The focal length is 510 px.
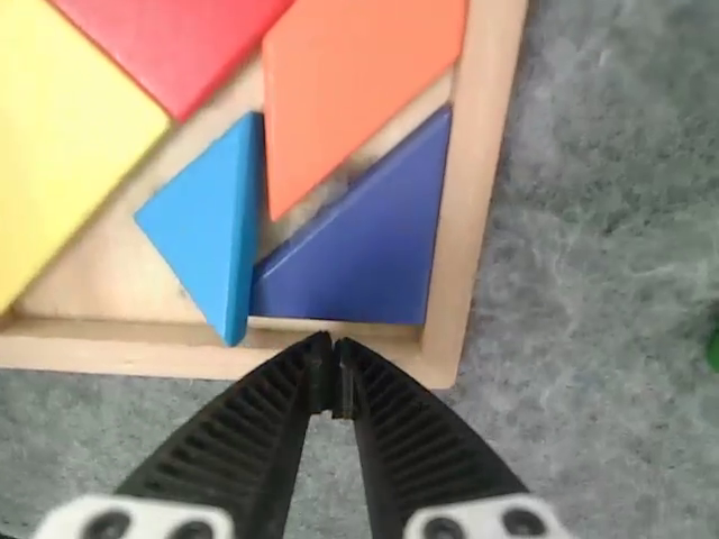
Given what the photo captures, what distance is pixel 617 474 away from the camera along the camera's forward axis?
15.8 centimetres

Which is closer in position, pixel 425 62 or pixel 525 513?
pixel 525 513

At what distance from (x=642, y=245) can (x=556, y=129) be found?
36 millimetres

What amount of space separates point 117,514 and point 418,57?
91 millimetres

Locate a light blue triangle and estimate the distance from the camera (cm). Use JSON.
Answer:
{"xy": [215, 225], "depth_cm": 10.9}

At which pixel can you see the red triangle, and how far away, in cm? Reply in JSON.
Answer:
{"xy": [170, 38], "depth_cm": 9.6}

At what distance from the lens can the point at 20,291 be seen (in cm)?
12.5

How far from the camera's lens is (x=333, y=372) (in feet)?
0.394

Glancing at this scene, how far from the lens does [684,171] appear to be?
0.111 m

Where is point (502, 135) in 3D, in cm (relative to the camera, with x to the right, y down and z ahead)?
(3.2, -2.8, 10.9)

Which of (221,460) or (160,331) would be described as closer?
(221,460)

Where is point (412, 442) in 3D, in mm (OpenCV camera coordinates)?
(10, 32, 91)

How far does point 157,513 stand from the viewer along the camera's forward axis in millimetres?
73

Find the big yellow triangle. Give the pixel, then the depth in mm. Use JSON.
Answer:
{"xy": [56, 135], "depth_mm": 105}

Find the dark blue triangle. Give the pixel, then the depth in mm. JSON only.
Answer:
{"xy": [365, 253], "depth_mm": 118}

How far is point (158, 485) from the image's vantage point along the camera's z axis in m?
0.080

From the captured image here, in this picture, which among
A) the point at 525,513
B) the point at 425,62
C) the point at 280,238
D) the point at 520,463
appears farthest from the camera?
the point at 520,463

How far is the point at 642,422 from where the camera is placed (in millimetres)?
147

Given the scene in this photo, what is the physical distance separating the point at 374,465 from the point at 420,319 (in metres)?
0.045

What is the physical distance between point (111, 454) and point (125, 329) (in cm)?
5.4

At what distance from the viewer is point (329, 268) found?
0.394 ft
